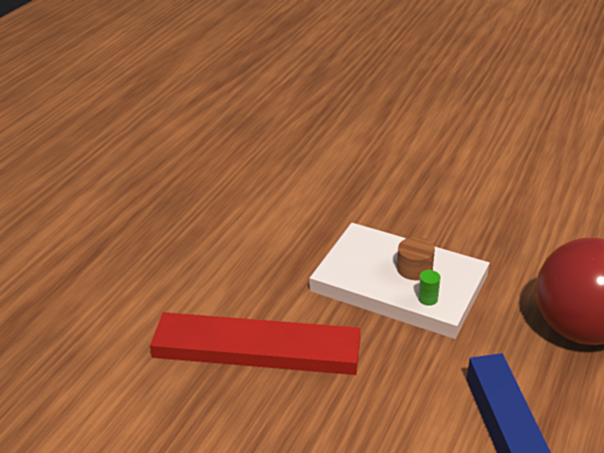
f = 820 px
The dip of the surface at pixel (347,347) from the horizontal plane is 0°.
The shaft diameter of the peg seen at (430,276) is 0.4 inches.
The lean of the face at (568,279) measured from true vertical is 40°.
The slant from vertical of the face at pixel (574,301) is 24°.
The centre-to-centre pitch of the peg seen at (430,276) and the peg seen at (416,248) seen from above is 1.0 inches.
